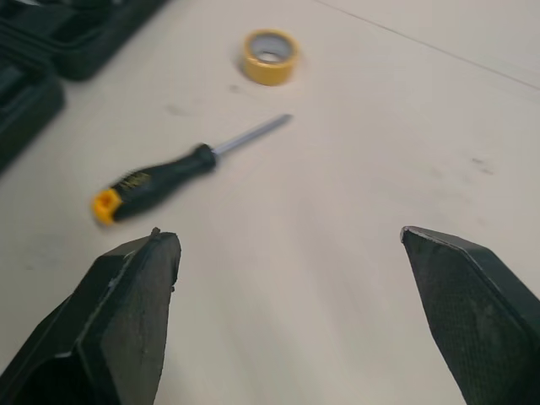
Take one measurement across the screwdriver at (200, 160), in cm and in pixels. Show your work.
Actual size ~ 15.9 cm
Endpoints: (94, 213), (291, 115)
Apparent size = sqrt((291 - 94)**2 + (213 - 115)**2) = 220 px
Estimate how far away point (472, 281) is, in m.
0.067
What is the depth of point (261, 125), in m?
0.258
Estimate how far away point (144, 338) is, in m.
0.069
